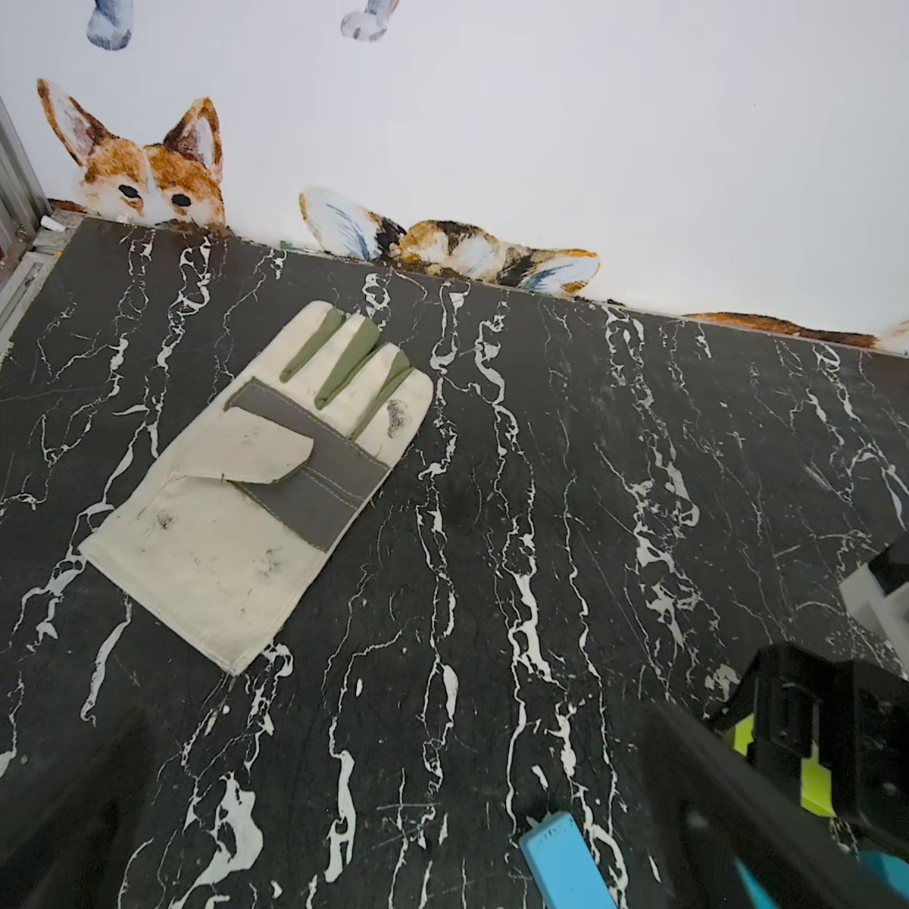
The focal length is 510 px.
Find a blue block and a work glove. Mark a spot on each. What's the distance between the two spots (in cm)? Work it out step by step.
Blue block: at (562, 866), depth ≈ 24.9 cm
Work glove: at (219, 541), depth ≈ 31.9 cm
Offset in the image plane ≈ 23.6 cm
Depth offset = 31.9 - 24.9 = 7.0 cm
Distance = √(offset in the image plane² + depth offset²) = √(23.6² + 7.0²) = 24.6 cm
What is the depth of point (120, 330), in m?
0.40
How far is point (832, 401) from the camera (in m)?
0.47
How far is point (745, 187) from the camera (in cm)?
42.8
